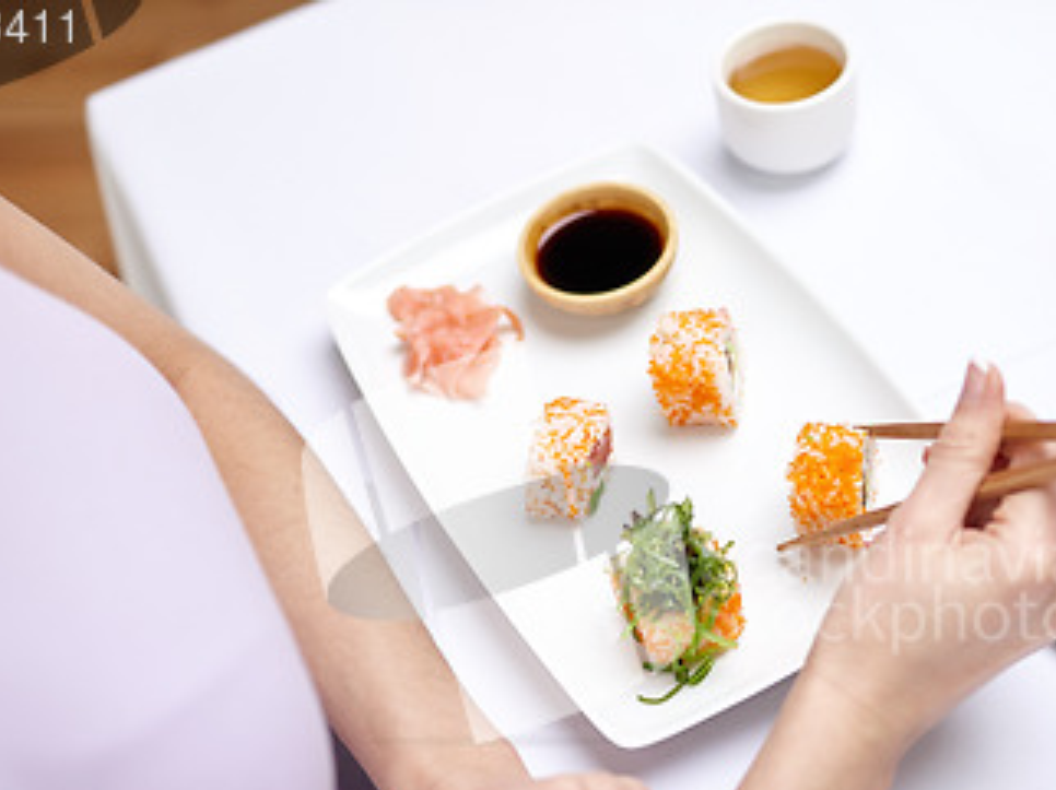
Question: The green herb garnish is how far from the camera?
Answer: 592 millimetres, roughly.

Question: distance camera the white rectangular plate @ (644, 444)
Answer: I'd say 656 millimetres.

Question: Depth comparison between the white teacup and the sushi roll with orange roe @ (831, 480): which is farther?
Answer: That would be the white teacup.

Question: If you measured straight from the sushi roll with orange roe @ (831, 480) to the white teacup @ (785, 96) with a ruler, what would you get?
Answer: Around 192 millimetres, point to point.

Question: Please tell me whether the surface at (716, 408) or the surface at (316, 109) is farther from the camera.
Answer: The farther one is the surface at (316, 109).

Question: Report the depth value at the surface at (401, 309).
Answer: I'd estimate 681 millimetres.

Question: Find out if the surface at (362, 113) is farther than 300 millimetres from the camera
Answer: Yes.

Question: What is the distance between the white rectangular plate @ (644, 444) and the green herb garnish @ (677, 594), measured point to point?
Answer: Looks like 83 millimetres.

